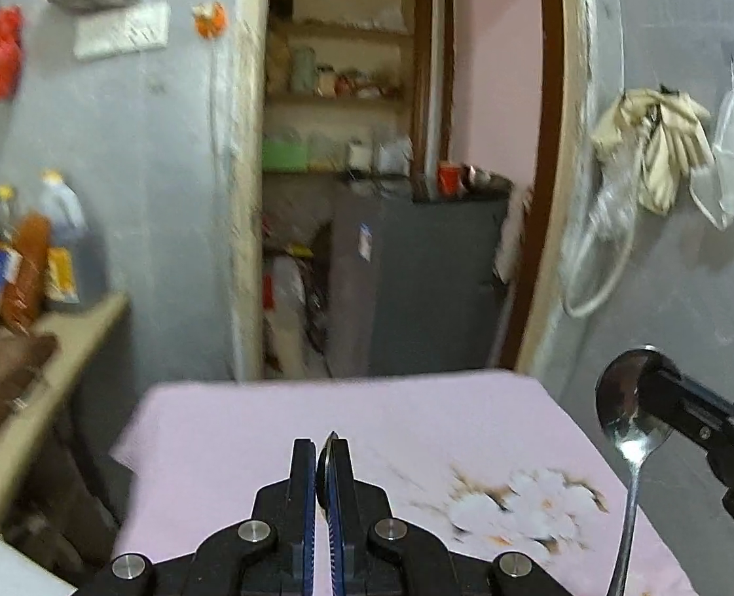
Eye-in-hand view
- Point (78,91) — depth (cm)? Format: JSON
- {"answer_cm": 50.9}
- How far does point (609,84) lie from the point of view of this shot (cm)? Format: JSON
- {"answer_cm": 73.0}
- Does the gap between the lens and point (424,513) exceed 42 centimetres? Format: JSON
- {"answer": false}
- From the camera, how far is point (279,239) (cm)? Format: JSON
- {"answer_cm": 190.9}
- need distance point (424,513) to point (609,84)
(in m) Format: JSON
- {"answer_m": 0.975}
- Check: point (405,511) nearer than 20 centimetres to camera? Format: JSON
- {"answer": false}
